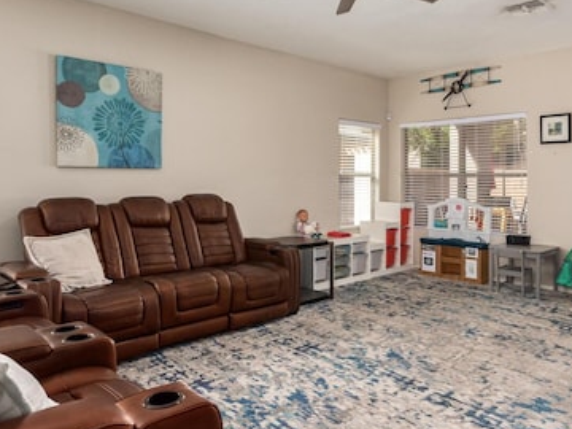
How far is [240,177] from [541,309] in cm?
327

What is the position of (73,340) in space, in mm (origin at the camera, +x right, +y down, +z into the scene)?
(-906, 535, 2187)

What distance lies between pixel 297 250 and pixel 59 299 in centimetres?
205

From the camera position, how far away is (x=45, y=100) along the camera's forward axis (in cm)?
386

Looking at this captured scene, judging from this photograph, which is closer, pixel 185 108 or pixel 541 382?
pixel 541 382

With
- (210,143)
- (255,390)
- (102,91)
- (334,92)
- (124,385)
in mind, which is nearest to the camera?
(124,385)

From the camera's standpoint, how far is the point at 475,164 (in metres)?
5.98

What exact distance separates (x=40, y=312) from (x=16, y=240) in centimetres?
117

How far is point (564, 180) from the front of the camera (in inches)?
202

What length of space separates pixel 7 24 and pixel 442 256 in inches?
202

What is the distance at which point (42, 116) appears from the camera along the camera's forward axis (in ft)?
12.7

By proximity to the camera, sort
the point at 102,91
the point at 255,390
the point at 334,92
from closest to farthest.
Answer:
1. the point at 255,390
2. the point at 102,91
3. the point at 334,92

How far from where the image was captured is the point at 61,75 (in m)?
3.88

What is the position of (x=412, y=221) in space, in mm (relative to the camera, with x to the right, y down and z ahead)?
(1785, 88, 6693)

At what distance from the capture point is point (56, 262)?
3.50 m

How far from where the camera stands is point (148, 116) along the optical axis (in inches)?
172

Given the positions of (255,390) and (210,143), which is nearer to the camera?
(255,390)

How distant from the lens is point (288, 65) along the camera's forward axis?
552 centimetres

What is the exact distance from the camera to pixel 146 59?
4370 millimetres

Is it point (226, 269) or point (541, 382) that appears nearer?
point (541, 382)

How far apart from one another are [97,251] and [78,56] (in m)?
1.62

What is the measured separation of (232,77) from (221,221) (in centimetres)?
155

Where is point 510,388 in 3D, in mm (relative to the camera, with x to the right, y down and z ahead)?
(1353, 1036, 2897)
